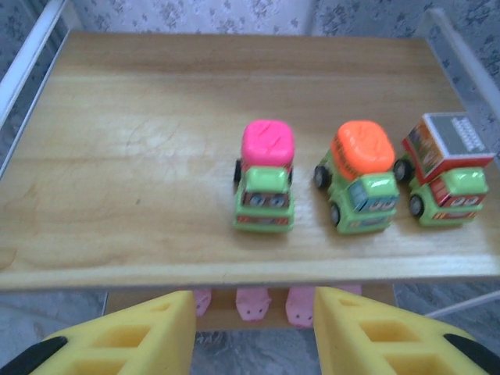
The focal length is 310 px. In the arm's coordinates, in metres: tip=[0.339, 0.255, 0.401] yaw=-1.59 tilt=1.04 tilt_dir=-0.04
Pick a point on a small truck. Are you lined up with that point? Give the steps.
Small truck: at (447, 155)
Spot straight below the gripper: (250, 329)
Error right in the image ≈ 0.092 m
Error up in the image ≈ 0.068 m
Image right, in the arm's axes = (cos(yaw), sin(yaw)) = (cos(-1.59), sin(-1.59)) = (-0.019, -1.000)
Image up, in the arm's axes = (-sin(yaw), cos(yaw)) = (1.000, -0.019)
Move = error right × image right + error up × image up = 0.092 × (-0.019, -1.000) + 0.068 × (1.000, -0.019) = (0.066, -0.093) m
Goal = tip + move = (0.339, 0.255) + (0.066, -0.093) = (0.405, 0.162) m
Distance to move = √(0.066² + (-0.093)²) = 0.114 m
Lined up (within 0.02 m)? 0.114 ≥ 0.02, so no
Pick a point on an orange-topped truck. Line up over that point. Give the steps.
Orange-topped truck: at (355, 173)
Spot straight below the gripper: (250, 329)
Error right in the image ≈ 0.049 m
Error up in the image ≈ 0.062 m
Image right, in the arm's axes = (cos(yaw), sin(yaw)) = (cos(-1.59), sin(-1.59)) = (-0.019, -1.000)
Image up, in the arm's axes = (-sin(yaw), cos(yaw)) = (1.000, -0.019)
Move = error right × image right + error up × image up = 0.049 × (-0.019, -1.000) + 0.062 × (1.000, -0.019) = (0.061, -0.050) m
Goal = tip + move = (0.339, 0.255) + (0.061, -0.050) = (0.400, 0.205) m
Distance to move = √(0.061² + (-0.050)²) = 0.079 m
Lined up already (within 0.02 m)? 0.079 ≥ 0.02, so no
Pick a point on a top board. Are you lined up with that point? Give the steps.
Top board: at (117, 189)
Spot straight below the gripper: (250, 329)
Error right in the image ≈ -0.072 m
Error up in the image ≈ 0.071 m
Image right, in the arm's axes = (cos(yaw), sin(yaw)) = (cos(-1.59), sin(-1.59)) = (-0.019, -1.000)
Image up, in the arm's axes = (-sin(yaw), cos(yaw)) = (1.000, -0.019)
Move = error right × image right + error up × image up = -0.072 × (-0.019, -1.000) + 0.071 × (1.000, -0.019) = (0.072, 0.071) m
Goal = tip + move = (0.339, 0.255) + (0.072, 0.071) = (0.411, 0.326) m
Distance to move = √(0.072² + 0.071²) = 0.101 m
Lined up (within 0.02 m)? 0.101 ≥ 0.02, so no
